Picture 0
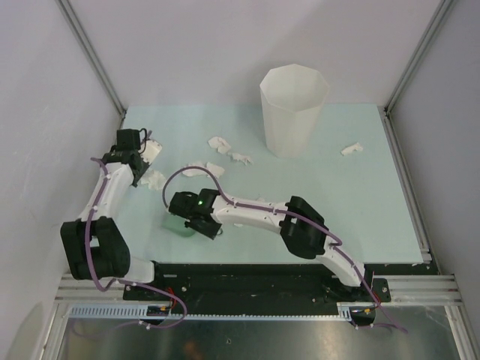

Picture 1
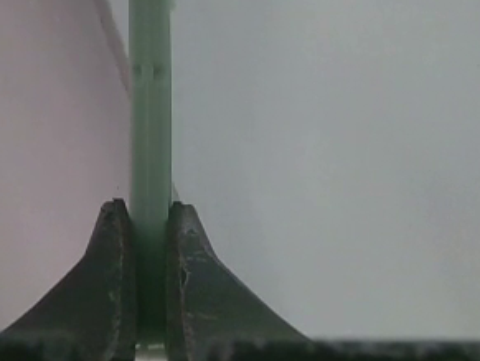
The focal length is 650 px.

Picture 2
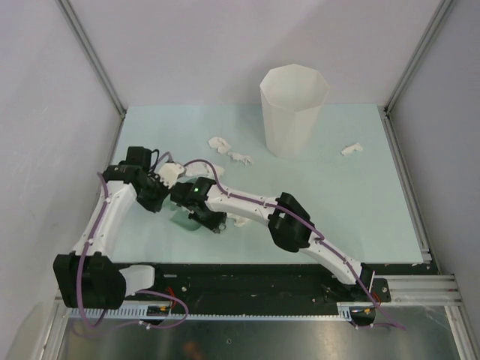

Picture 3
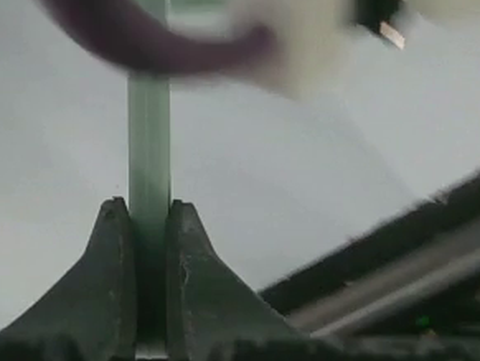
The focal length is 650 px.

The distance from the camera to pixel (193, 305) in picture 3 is 8.8cm.
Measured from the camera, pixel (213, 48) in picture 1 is 30.3cm away.
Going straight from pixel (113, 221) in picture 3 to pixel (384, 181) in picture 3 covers 19.1cm.
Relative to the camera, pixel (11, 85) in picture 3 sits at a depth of 25.6cm.
